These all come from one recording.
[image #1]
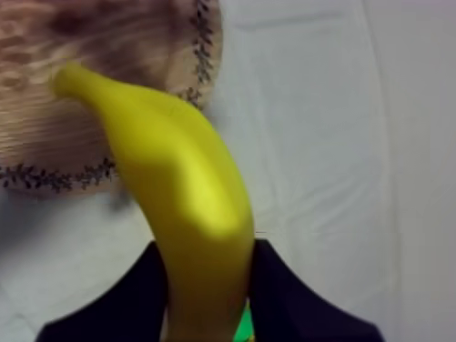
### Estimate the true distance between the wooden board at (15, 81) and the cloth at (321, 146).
Close to 343 millimetres.

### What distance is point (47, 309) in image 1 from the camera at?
That's 328 millimetres.

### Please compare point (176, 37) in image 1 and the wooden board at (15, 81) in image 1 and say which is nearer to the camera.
It looks like the wooden board at (15, 81) in image 1 is nearer.

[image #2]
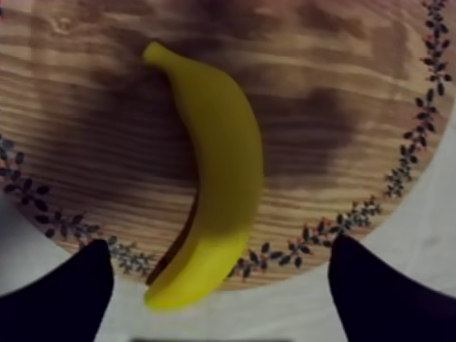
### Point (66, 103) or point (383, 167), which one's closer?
Point (66, 103).

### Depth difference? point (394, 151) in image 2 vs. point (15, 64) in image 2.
Something like 51 millimetres.

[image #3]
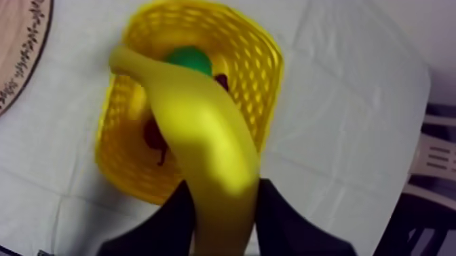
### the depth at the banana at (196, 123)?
Maybe 99 millimetres.

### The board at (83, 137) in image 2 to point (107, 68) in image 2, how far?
39 millimetres

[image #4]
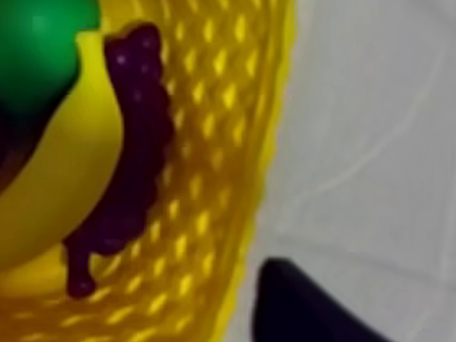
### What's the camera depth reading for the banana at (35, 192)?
Looks like 238 millimetres.

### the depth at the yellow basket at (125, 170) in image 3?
It's 266 millimetres away.

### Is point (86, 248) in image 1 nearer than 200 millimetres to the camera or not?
no

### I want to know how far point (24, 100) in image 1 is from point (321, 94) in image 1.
Estimated: 324 millimetres.

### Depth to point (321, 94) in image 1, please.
Maybe 406 millimetres.

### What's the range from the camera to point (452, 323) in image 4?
Roughly 448 millimetres from the viewpoint.

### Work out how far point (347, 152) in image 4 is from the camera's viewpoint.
Looks like 378 millimetres.

